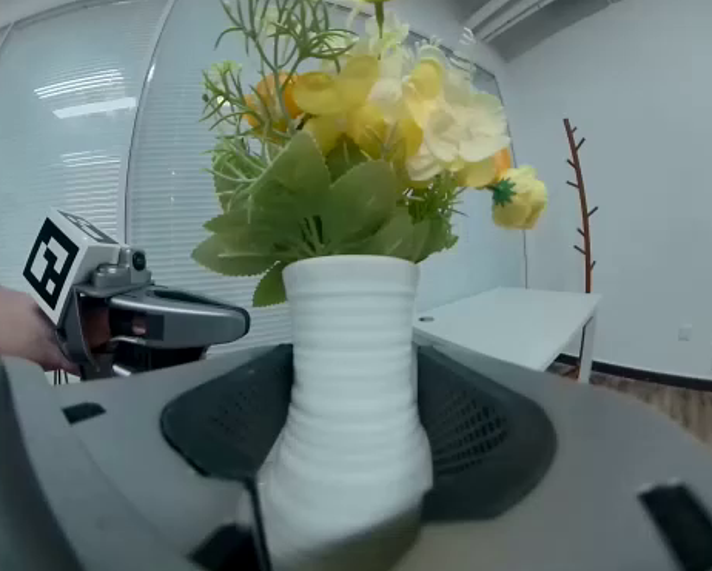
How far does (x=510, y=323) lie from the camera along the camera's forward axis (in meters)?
0.809

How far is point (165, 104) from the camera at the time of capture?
1.894ft

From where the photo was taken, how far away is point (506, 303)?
105.5 cm

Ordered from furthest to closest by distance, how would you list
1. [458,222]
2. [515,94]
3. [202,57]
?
[515,94], [458,222], [202,57]

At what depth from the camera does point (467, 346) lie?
27.82 inches

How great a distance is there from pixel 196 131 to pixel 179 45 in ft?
1.634

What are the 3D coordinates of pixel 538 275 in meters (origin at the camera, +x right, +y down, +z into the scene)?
(1.485, -0.022, 1.640)

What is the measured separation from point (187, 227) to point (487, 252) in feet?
5.175

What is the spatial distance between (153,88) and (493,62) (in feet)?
8.375

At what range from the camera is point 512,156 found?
1413 mm

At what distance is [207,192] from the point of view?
0.715m

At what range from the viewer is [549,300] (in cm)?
96.1

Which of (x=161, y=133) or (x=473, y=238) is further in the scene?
(x=473, y=238)

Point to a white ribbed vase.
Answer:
(352, 418)

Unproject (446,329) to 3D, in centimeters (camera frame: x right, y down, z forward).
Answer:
(34.1, 17.4, 87.3)

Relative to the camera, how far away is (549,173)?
144.9 cm

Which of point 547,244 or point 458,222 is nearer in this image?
point 458,222

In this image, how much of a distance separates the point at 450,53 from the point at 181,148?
1847 mm
